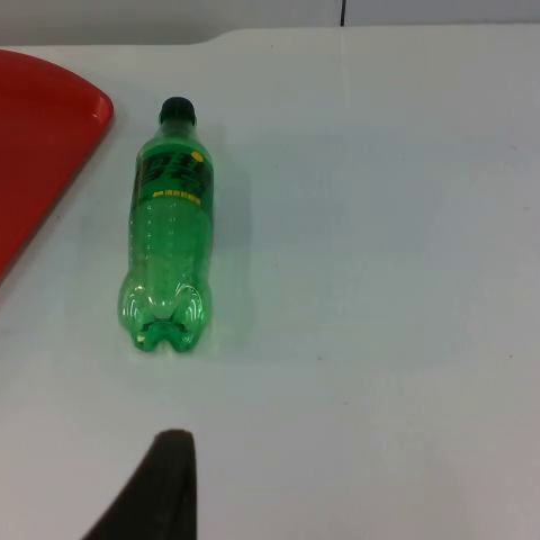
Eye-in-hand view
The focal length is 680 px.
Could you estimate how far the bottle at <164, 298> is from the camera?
44.1 cm.
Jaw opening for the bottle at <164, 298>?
5.9 cm.
